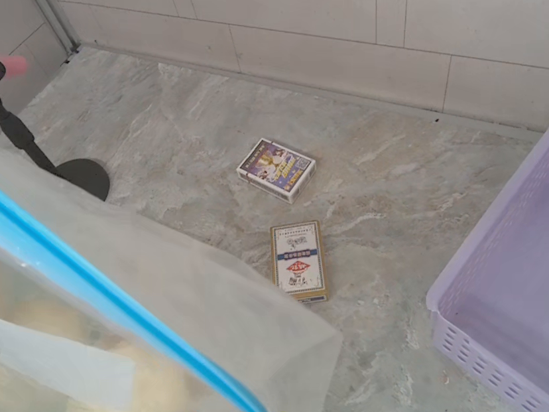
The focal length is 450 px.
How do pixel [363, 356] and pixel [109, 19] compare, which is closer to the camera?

Pixel [363, 356].

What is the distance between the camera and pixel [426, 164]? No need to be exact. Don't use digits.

Fifty-seven centimetres.

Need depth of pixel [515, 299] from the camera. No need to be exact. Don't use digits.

Forty-six centimetres.

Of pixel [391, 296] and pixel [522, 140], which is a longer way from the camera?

Pixel [522, 140].

